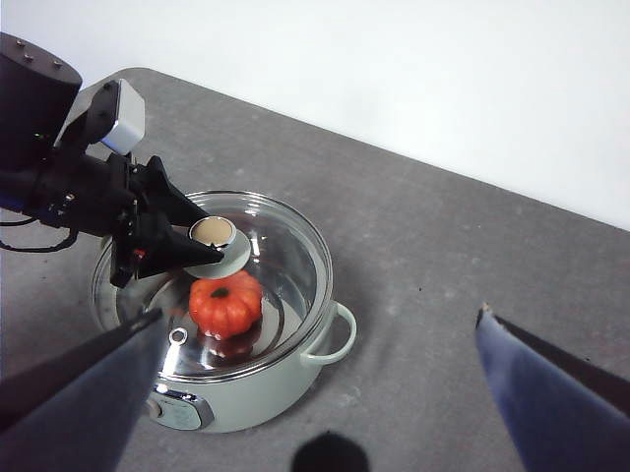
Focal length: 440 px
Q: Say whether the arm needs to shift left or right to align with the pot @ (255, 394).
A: left
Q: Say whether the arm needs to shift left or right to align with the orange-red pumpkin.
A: left
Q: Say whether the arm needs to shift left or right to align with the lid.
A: left
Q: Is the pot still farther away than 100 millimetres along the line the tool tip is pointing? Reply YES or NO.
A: YES
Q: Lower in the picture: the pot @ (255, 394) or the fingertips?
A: the pot @ (255, 394)
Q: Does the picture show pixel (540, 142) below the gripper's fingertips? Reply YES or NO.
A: NO
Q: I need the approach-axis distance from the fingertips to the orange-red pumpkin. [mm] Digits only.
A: 297
